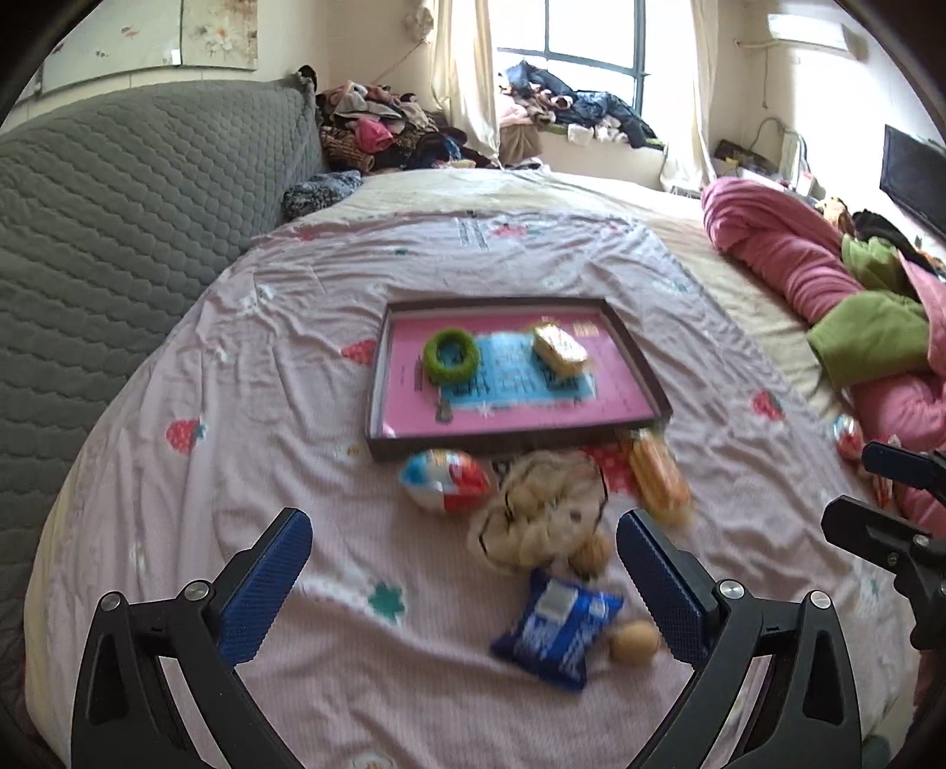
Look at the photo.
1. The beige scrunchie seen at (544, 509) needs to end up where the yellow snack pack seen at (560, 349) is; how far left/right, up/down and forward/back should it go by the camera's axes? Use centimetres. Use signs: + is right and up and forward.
(5.0, 13.7, 14.8)
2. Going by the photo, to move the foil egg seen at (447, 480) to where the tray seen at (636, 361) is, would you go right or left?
right
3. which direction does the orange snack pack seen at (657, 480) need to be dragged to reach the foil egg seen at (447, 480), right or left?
left
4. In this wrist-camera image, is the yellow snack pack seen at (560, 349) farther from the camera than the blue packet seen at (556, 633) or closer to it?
farther
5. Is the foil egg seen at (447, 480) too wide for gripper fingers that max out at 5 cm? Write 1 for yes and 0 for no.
1
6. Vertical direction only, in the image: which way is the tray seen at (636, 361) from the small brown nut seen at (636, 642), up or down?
up
